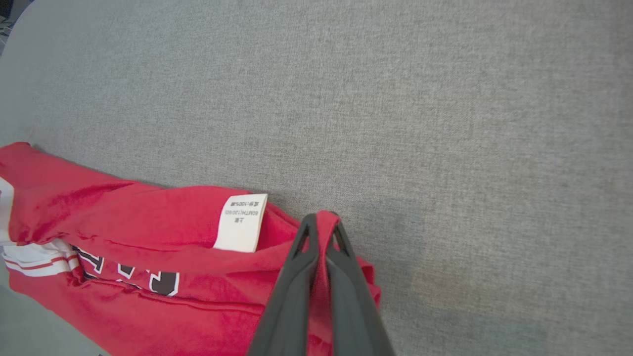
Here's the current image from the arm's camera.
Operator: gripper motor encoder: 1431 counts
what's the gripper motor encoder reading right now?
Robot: 1431 counts
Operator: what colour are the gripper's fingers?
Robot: they're dark grey, close to black.
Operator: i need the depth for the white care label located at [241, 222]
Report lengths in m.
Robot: 0.121 m
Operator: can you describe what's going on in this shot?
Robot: a dark two-fingered gripper is pinching a red piece of clothing that has a white tag and some black and white trim. the clothing is bunched up across the lower left, and the rest of the view is mostly a plain grey surface.
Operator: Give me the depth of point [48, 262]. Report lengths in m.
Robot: 0.186 m
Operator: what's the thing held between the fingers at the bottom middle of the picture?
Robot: it's a pinched-up bit of fabric.
